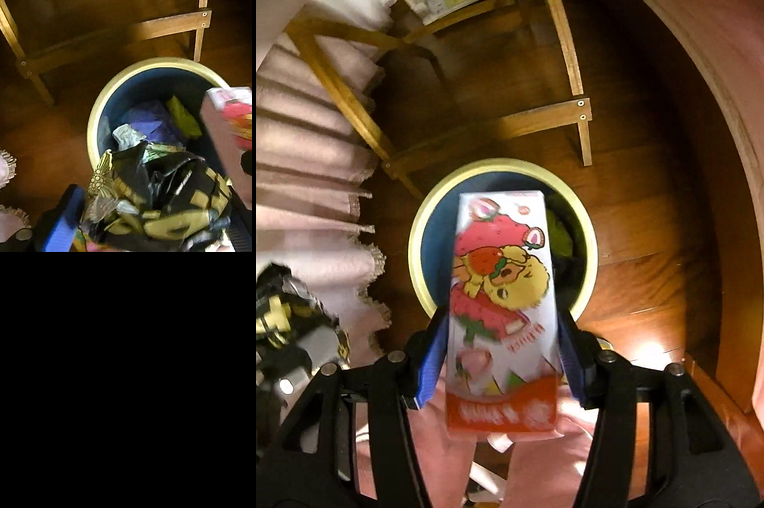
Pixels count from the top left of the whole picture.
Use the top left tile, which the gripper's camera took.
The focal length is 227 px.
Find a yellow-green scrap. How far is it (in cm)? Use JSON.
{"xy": [185, 116], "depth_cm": 44.6}
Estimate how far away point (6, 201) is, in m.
0.483
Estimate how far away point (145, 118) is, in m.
0.467
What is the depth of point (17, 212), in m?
0.450
